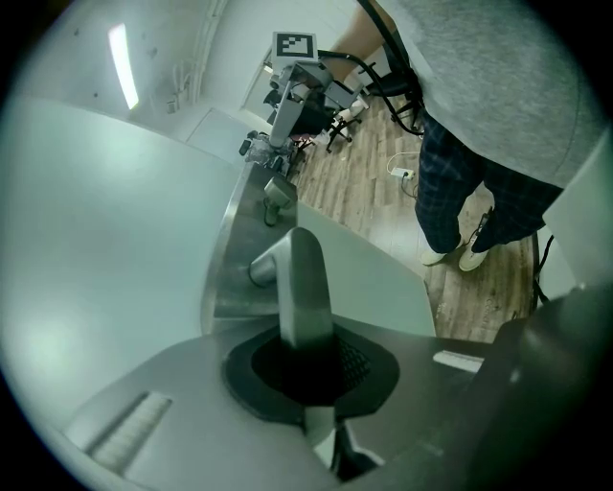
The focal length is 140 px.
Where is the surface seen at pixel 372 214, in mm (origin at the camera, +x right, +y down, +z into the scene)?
(525, -225, 1076)

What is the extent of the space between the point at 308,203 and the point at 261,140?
1559mm

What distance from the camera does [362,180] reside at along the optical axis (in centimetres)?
124.2

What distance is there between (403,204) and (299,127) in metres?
0.978

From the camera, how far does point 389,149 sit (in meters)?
1.077

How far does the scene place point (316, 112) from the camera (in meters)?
0.197

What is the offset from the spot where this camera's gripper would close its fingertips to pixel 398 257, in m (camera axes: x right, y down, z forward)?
(0.586, 0.044, 0.716)

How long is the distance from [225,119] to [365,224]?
12.383 ft

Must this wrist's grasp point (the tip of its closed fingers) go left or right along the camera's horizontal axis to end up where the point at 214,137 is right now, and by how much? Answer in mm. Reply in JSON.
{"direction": "left", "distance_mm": 1964}

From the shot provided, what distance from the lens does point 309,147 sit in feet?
8.053

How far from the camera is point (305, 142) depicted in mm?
2361

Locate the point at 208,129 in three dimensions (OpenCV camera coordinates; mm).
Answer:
(-2107, -2421, 2250)

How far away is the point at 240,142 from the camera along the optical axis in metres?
2.625

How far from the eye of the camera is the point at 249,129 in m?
2.714

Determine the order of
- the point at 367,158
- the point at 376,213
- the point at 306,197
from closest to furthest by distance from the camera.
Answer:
the point at 376,213, the point at 367,158, the point at 306,197

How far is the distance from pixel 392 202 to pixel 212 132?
3.616 meters

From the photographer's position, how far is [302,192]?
2112 millimetres

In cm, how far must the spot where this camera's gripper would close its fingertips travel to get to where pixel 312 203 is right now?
176.3

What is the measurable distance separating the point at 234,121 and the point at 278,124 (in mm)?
3873

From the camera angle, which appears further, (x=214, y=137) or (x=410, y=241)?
(x=214, y=137)

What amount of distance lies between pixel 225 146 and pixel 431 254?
145.06 inches

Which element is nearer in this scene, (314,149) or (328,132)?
(328,132)

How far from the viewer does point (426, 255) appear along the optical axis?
2.243ft

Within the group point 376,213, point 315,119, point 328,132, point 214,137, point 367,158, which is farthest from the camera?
point 214,137

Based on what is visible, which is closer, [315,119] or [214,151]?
[315,119]

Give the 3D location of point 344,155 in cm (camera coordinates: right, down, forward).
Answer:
(46.2, -105.5, 156.2)
